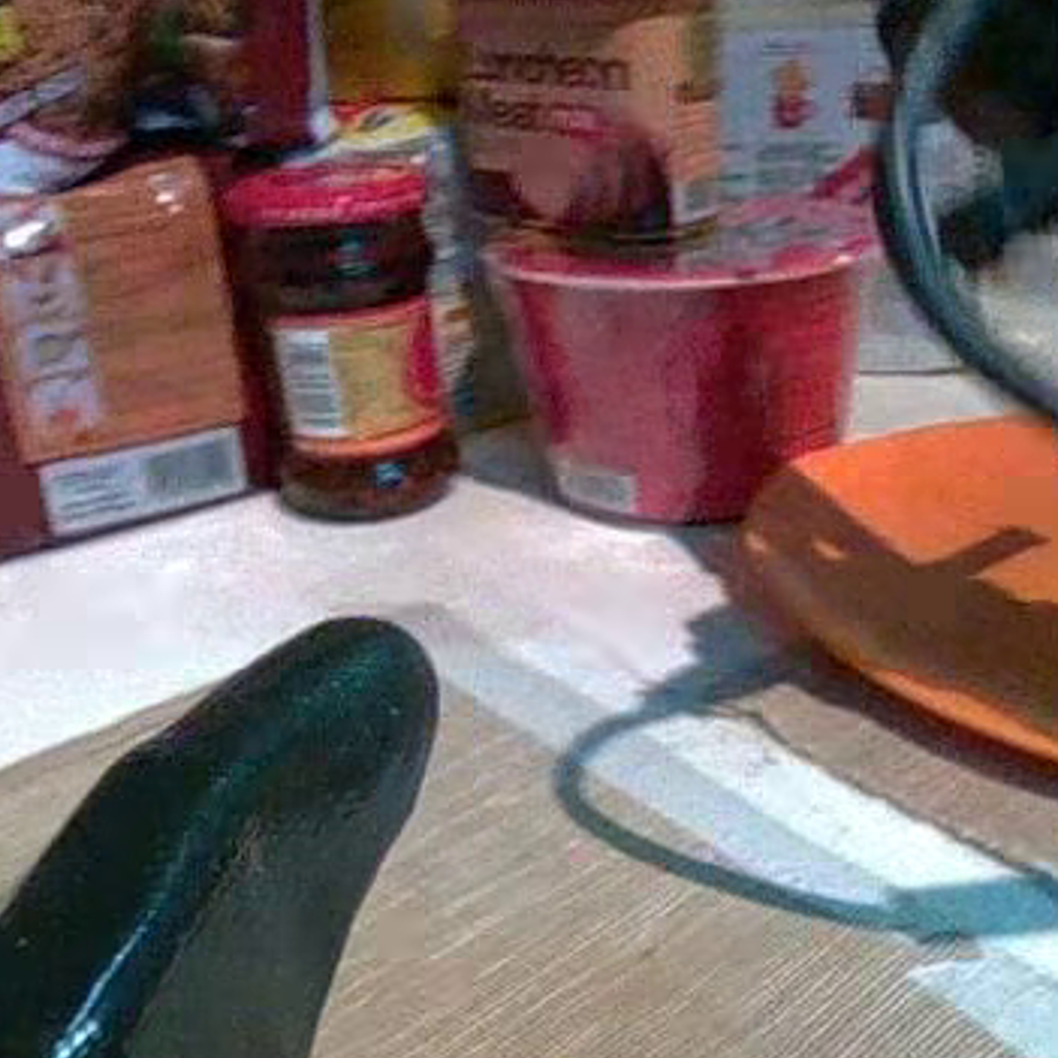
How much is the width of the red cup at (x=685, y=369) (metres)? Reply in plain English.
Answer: Width-wise, the red cup at (x=685, y=369) comes in at 0.102 m.
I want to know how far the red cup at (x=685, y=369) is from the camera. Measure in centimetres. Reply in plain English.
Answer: The camera is separated from the red cup at (x=685, y=369) by 36.3 cm.
